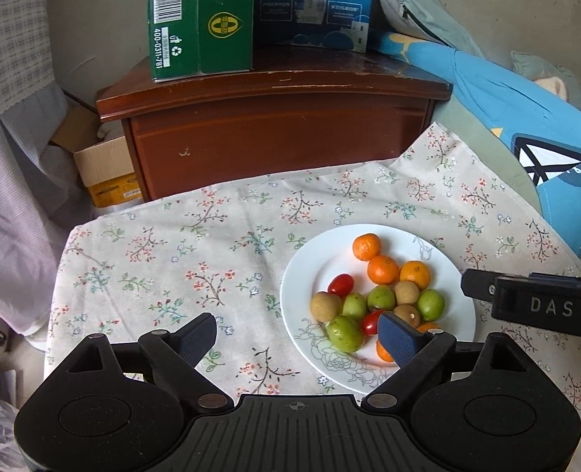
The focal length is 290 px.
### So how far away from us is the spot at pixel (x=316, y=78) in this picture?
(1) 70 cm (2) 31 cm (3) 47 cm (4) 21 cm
2

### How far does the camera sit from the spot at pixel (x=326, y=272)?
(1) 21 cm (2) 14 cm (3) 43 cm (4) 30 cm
4

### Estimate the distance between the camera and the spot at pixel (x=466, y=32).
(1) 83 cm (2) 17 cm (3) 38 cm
3

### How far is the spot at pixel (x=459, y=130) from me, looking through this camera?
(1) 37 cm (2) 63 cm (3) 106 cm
1

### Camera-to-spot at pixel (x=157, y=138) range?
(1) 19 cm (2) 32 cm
2

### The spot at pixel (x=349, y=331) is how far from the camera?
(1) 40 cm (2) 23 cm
2

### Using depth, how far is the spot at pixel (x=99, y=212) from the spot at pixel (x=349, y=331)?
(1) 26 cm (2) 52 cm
2

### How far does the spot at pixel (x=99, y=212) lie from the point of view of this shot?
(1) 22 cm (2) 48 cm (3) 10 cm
2

